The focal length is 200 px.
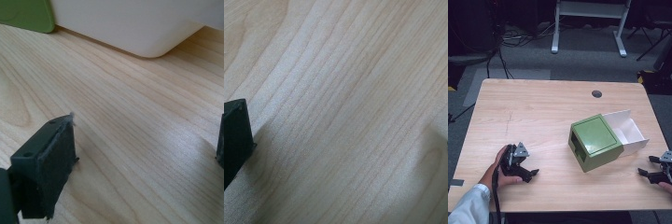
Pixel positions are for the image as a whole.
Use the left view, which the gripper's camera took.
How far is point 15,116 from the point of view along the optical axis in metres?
0.120

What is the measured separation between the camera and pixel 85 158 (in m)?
0.105

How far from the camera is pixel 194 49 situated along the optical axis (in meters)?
0.137

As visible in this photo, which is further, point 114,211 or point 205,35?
point 205,35

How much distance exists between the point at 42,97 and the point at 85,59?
38mm

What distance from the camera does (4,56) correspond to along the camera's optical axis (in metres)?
0.144

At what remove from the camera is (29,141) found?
7.1 cm

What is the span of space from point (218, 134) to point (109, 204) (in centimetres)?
6.7

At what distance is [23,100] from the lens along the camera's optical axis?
0.125 m

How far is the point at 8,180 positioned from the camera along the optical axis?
5.9 cm

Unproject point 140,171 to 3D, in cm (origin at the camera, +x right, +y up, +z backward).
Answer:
(1.4, -2.9, -10.0)

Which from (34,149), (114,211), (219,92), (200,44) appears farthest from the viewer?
(200,44)

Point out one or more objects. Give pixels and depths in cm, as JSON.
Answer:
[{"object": "green box", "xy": [1, 14], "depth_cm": 15.3}]

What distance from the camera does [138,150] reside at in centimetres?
10.5

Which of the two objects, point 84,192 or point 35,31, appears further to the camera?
point 35,31

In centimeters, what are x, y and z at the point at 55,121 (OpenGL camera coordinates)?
(-2.3, -0.4, -8.6)

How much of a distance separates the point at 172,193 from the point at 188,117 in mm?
43

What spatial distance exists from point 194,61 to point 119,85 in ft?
0.178
